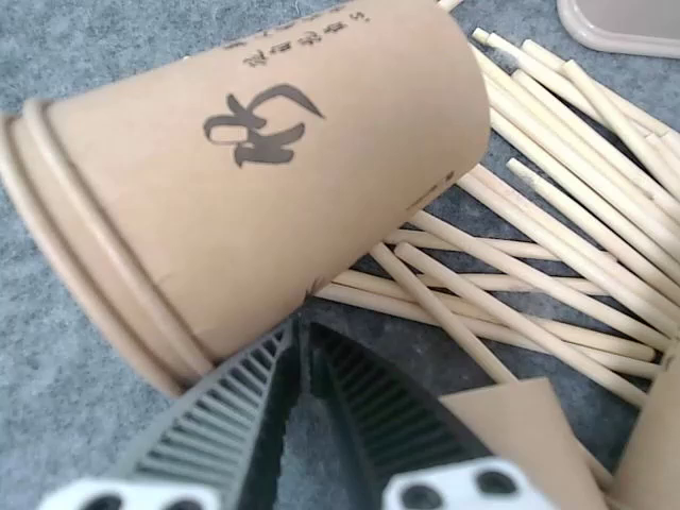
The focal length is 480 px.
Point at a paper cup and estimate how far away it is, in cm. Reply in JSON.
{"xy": [197, 191], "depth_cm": 8.7}
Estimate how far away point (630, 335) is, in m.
0.161
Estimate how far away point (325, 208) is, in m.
0.099
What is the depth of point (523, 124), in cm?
17.7
